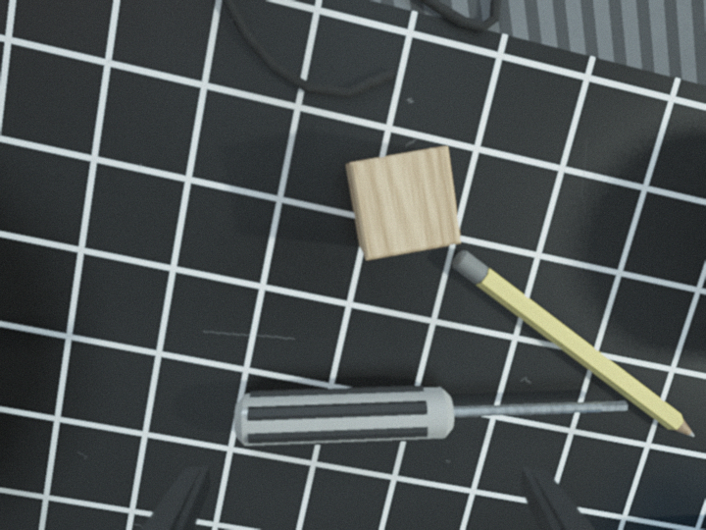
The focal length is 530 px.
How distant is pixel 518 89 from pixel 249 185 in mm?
101

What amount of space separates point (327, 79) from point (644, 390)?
165mm

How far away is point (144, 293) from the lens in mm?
194

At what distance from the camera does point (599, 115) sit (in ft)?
0.629

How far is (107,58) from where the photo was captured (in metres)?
0.180

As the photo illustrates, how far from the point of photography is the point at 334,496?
0.211m

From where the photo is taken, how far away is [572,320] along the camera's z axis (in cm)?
20.4

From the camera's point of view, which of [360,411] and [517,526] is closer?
[360,411]

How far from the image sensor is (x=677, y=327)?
0.679 ft

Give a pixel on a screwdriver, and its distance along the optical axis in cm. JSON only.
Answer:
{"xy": [369, 415], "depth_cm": 18.7}

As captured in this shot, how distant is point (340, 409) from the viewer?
0.186 meters

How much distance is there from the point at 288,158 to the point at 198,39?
49 millimetres

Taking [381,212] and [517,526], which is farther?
[517,526]

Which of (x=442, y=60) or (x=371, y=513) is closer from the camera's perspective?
(x=442, y=60)

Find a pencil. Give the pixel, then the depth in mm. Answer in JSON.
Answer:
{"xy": [569, 342], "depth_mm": 198}

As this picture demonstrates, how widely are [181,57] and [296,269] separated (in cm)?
8.2

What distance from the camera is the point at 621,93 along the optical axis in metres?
0.191

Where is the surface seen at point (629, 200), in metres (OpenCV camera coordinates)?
(0.102, -0.024, 0.197)

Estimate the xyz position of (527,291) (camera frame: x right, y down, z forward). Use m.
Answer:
(0.066, 0.010, 0.201)

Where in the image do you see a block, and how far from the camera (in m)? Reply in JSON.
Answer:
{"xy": [404, 202], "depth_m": 0.163}
